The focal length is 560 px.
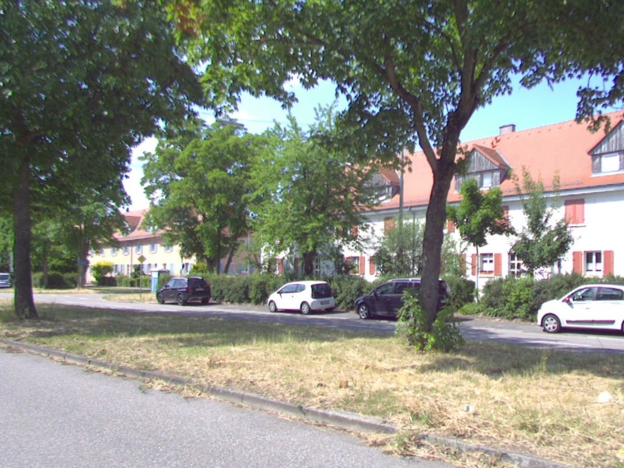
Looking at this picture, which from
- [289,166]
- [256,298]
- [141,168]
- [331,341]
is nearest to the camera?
[331,341]

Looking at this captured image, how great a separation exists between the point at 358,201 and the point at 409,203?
10490 mm

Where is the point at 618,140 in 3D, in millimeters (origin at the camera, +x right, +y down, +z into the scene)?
(16356, -4861, 28548)

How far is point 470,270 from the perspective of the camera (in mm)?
25601

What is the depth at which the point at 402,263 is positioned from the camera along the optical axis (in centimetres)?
2649

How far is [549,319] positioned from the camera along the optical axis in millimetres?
17038

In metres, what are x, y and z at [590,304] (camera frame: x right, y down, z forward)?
(8.38, 2.05, 16.04)

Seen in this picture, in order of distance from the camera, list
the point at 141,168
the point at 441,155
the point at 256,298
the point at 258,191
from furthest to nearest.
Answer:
1. the point at 141,168
2. the point at 258,191
3. the point at 256,298
4. the point at 441,155

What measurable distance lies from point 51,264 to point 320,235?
51.3m

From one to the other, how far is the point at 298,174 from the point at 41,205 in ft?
41.7

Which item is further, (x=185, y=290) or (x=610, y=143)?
(x=185, y=290)

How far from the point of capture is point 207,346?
10.3 m

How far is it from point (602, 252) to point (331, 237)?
14.4 meters

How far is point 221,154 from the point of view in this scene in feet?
130

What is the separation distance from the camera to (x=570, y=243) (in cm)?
2095

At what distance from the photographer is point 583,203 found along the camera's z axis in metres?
29.1

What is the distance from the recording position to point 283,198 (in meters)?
29.2

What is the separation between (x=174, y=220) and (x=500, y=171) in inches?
914

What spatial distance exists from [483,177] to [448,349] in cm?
2872

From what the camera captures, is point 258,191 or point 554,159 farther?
point 258,191

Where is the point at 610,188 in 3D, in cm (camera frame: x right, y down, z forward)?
(1547, -233, 2772)

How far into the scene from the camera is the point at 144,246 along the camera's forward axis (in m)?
76.8

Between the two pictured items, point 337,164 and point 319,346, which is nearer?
point 319,346
